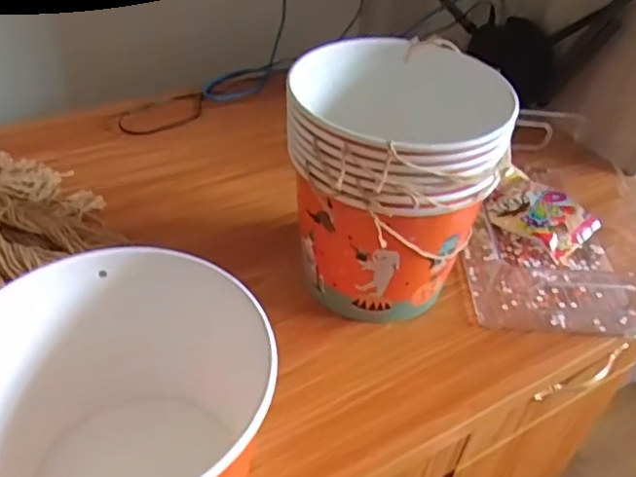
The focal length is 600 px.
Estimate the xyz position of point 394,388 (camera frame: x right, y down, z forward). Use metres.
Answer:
(0.059, 0.115, 0.458)

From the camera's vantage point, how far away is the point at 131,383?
40.1cm

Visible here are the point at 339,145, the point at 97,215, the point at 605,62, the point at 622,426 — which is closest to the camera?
the point at 339,145

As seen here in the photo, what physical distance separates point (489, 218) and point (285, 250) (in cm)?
20.7

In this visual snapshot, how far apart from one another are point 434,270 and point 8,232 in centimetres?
33.9

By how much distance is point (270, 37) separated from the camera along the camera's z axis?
0.868 metres

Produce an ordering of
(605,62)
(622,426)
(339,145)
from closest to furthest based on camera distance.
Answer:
1. (339,145)
2. (605,62)
3. (622,426)

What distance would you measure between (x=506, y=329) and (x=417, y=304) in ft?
0.265

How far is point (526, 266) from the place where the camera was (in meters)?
0.564

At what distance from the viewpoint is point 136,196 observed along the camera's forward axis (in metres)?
0.613

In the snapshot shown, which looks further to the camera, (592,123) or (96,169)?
(592,123)

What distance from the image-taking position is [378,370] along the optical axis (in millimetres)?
469

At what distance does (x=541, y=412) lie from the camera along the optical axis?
620 millimetres

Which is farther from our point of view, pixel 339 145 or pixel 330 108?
pixel 330 108

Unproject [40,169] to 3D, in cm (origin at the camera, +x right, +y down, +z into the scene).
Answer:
(-28.6, -7.1, 61.7)

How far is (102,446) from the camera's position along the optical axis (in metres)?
0.391

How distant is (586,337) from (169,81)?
672mm

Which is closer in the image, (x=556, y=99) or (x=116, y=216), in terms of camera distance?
(x=116, y=216)

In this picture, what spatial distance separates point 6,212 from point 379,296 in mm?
304

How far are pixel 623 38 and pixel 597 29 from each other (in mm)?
33

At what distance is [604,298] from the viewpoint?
21.07 inches

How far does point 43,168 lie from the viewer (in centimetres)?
61.8

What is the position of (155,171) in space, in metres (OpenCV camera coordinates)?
(-0.175, -0.072, 0.643)
